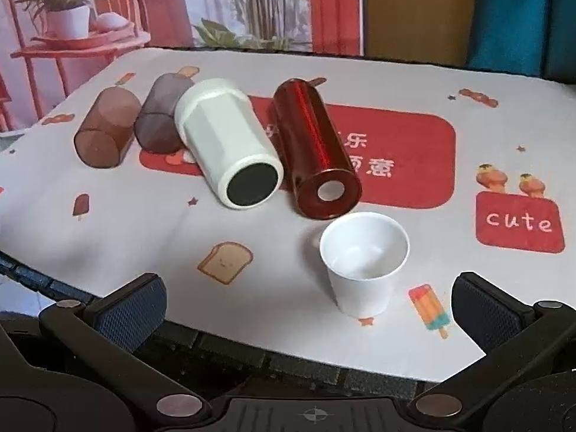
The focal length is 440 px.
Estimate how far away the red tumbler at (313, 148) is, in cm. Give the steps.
Real size ≈ 6.1 cm
Edges: (285, 161), (339, 137)
Apparent size = √((339 − 285)² + (161 − 137)²) = 59 px
Distance = focal length × real size ÷ apparent size = 440 × 6.1 ÷ 59 = 45.5 cm
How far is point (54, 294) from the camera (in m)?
0.369
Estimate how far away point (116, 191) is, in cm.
47.7
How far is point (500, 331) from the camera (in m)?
0.097
